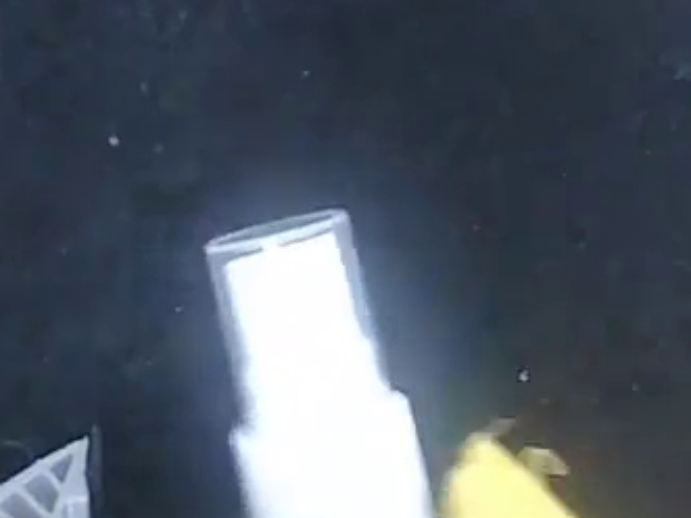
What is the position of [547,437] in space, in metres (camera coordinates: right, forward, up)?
(0.032, 0.155, -0.028)

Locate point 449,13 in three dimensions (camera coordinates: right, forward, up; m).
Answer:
(0.014, 0.141, 0.034)

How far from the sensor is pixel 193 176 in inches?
4.87

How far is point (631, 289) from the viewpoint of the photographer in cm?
16.1

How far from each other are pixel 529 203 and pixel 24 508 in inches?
3.41

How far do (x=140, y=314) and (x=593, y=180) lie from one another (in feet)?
0.247

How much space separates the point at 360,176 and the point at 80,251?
0.041 meters

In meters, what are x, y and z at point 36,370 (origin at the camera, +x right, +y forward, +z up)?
(-0.039, 0.115, -0.014)

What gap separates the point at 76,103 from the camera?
0.116 metres

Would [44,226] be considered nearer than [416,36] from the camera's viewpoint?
Yes

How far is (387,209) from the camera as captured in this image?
0.138m

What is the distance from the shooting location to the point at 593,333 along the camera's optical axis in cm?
15.8

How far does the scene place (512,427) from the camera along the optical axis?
15.1 centimetres

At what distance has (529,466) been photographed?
0.153 meters

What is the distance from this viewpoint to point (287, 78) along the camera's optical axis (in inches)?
5.09

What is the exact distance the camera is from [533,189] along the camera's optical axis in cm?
15.0

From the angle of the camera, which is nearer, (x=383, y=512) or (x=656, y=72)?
(x=383, y=512)

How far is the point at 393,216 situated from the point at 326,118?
0.057ft

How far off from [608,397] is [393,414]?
2.10 inches

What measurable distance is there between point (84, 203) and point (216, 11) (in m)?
0.030

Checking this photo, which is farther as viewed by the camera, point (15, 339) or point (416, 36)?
point (416, 36)
